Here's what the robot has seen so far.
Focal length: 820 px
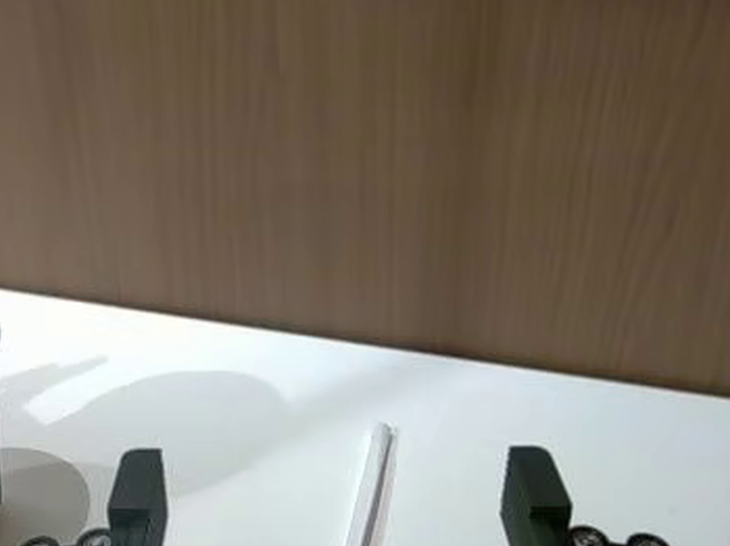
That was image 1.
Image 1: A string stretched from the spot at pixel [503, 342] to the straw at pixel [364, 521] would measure fifteen centimetres.
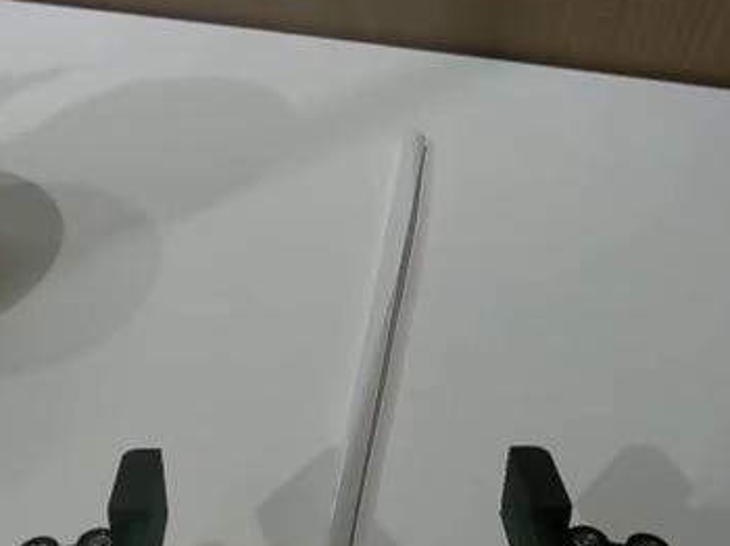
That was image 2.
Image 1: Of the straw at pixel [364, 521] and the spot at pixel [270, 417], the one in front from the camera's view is the straw at pixel [364, 521].
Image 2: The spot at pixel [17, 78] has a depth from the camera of thirty-six centimetres.
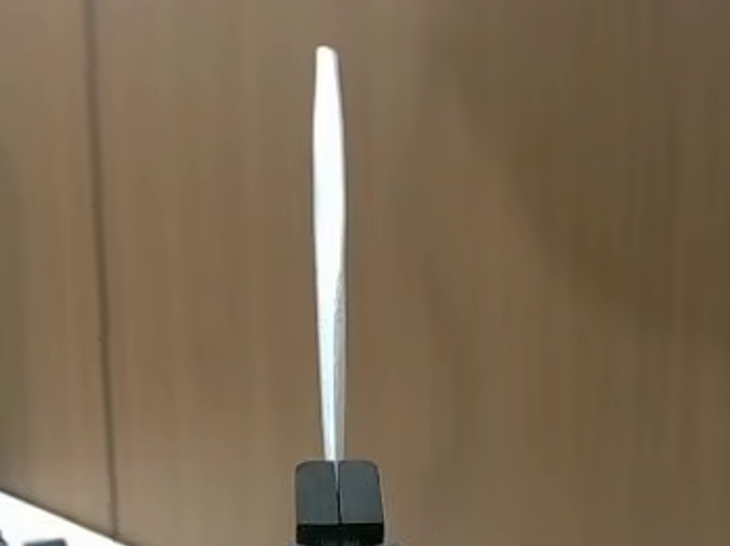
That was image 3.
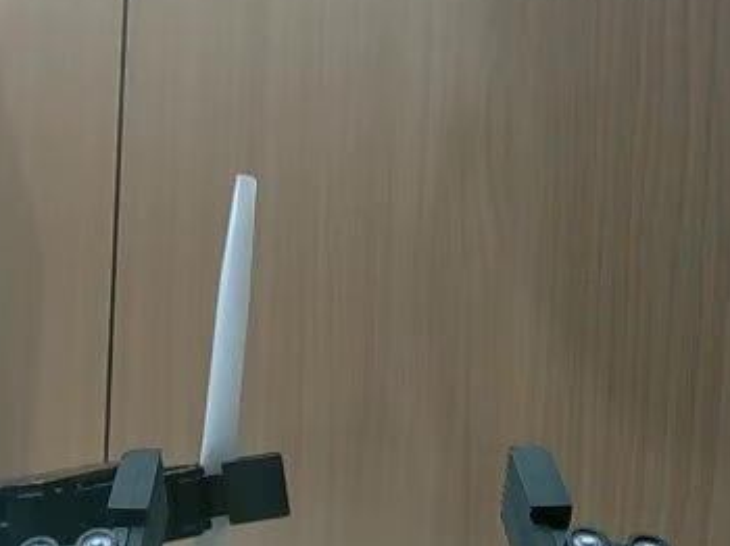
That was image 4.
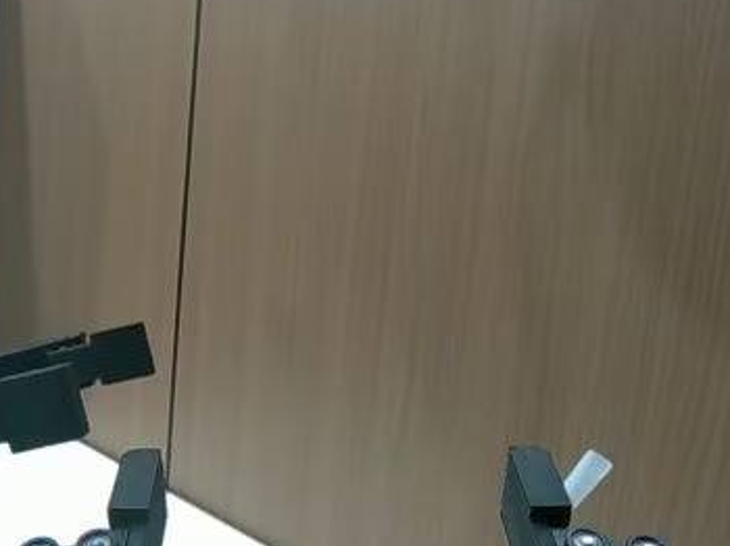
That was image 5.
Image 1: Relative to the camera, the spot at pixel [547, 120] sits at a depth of thirty-nine centimetres.
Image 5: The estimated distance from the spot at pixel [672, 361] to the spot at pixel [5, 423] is thirty-one centimetres.
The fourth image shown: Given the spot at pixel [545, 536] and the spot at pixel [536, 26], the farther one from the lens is the spot at pixel [536, 26].
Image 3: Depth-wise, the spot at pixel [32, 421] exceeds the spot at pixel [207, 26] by seventeen centimetres.
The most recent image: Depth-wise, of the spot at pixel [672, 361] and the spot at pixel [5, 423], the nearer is the spot at pixel [5, 423].
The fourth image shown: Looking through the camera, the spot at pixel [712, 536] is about thirty-two centimetres away.
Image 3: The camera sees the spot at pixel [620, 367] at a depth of thirty-six centimetres.
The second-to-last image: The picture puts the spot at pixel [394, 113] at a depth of forty-three centimetres.
